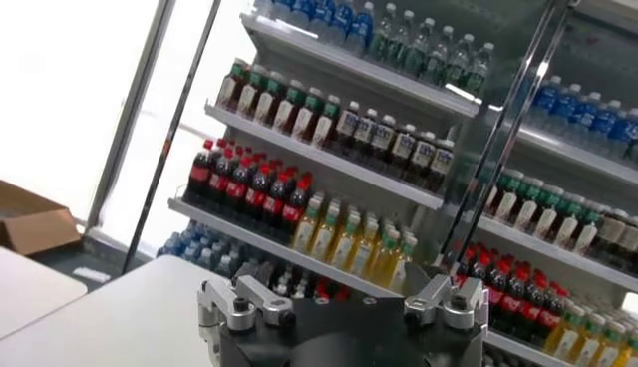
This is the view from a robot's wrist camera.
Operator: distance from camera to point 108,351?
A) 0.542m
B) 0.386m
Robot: B) 0.386m
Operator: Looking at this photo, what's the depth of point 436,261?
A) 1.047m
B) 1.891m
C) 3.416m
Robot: A) 1.047m
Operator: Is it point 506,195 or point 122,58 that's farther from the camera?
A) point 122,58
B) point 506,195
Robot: A) point 122,58
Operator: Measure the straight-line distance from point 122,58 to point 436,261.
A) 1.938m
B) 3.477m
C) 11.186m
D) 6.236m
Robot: A) 1.938m
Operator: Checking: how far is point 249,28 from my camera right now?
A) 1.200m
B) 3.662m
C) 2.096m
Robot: A) 1.200m
